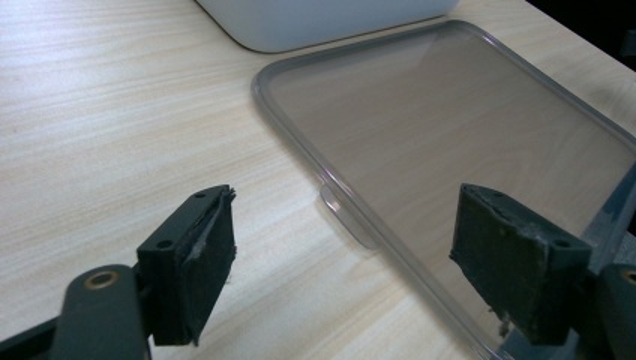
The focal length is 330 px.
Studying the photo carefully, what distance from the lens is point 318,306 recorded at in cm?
14.3

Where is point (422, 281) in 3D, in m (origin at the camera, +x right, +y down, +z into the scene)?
(0.053, 0.052, 0.166)

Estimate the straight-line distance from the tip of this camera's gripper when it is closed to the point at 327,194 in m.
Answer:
0.07

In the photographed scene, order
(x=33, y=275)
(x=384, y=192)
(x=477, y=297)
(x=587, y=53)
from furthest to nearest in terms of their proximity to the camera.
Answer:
(x=587, y=53), (x=384, y=192), (x=477, y=297), (x=33, y=275)

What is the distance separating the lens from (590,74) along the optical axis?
41.1cm

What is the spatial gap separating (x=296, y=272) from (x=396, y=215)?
0.228 feet

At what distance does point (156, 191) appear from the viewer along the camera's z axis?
154 mm

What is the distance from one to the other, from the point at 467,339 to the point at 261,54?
0.725 ft

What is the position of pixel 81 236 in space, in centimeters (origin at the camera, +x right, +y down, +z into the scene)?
(-9.7, 2.3, 13.3)

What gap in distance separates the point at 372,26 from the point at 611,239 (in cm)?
24.7

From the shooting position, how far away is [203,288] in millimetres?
74

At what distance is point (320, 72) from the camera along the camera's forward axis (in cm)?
24.7

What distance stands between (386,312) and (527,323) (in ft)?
0.29

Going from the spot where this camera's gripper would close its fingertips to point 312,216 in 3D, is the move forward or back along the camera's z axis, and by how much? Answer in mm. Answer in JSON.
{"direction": "forward", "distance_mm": 57}

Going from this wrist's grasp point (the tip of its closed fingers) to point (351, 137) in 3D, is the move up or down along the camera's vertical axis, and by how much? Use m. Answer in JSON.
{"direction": "up", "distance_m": 0.036}

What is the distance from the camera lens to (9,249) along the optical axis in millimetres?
123

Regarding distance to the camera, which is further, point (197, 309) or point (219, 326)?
point (219, 326)

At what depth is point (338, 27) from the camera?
26.0 centimetres

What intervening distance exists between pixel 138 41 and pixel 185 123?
0.08 m

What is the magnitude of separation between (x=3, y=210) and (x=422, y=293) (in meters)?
0.19

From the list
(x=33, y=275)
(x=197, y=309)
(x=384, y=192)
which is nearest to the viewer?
(x=197, y=309)

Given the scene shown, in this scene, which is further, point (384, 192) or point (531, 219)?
point (384, 192)

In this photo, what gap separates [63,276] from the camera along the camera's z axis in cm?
12.3

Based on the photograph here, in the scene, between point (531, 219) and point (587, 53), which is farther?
point (587, 53)

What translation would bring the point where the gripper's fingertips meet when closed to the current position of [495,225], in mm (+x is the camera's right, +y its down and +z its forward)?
(34, 4, -34)

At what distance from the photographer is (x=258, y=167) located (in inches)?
7.05

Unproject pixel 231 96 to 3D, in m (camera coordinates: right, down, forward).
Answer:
(-0.055, -0.053, 0.206)
